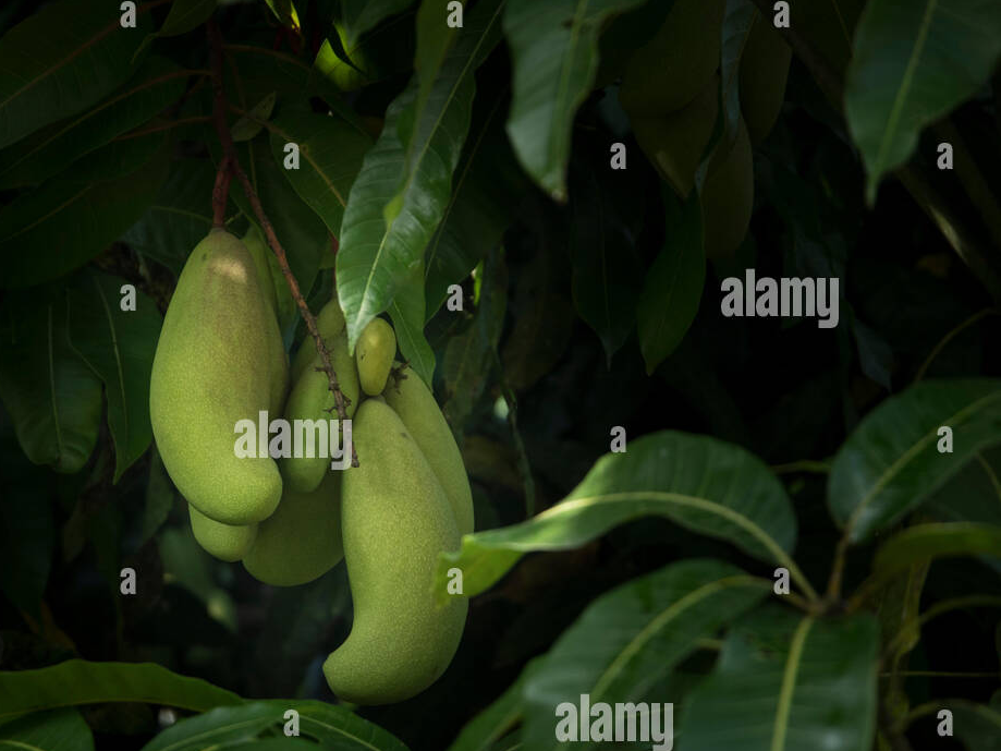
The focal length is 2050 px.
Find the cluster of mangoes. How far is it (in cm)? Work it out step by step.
Location: (307, 488)
Edge pixels: (188, 258), (443, 670)
Span in the image = sqrt((443 - 188)^2 + (670 - 258)^2) = 485 px
Actual span ≈ 22.6 cm
Depth = focal length * actual span / span in the image = 2050 * 22.6 / 485 = 95.5 cm
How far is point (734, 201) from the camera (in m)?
1.076
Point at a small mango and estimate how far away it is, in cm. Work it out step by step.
Location: (393, 566)
Edge pixels: (391, 408), (393, 699)
Span in the image = sqrt((393 - 391)^2 + (699 - 408)^2) = 291 px
Actual span ≈ 13.3 cm
Depth = focal length * actual span / span in the image = 2050 * 13.3 / 291 = 93.7 cm
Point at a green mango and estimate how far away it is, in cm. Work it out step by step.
Location: (218, 382)
Edge pixels: (216, 229), (218, 521)
Span in the image = sqrt((218 - 216)^2 + (521 - 229)^2) = 292 px
Actual span ≈ 13.5 cm
Depth = focal length * actual span / span in the image = 2050 * 13.5 / 292 = 94.8 cm
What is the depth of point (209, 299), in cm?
96.8
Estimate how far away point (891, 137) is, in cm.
75.7
